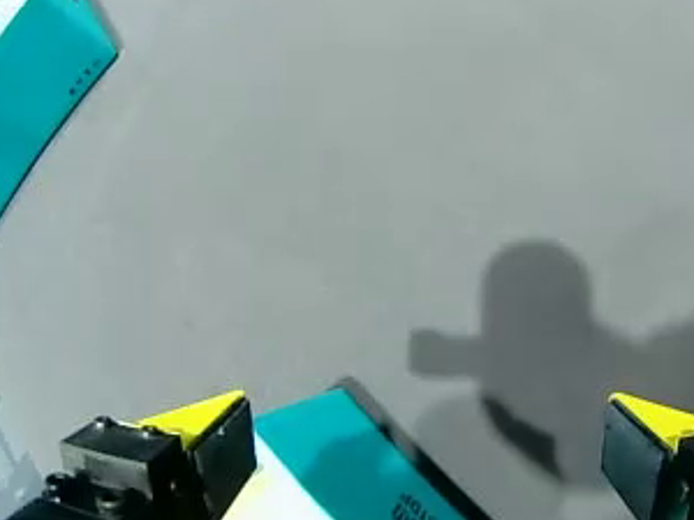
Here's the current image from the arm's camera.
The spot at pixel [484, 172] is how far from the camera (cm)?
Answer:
About 32.9 centimeters from the camera.
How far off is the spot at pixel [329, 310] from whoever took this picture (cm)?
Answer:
I'd say 35.0 centimeters.
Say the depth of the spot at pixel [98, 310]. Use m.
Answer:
0.419 meters from the camera.
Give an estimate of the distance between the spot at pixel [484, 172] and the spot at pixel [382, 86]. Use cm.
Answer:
Approximately 10.6 centimeters.
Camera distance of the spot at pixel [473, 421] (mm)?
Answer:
About 310 millimeters from the camera.
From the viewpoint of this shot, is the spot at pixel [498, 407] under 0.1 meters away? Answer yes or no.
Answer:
no
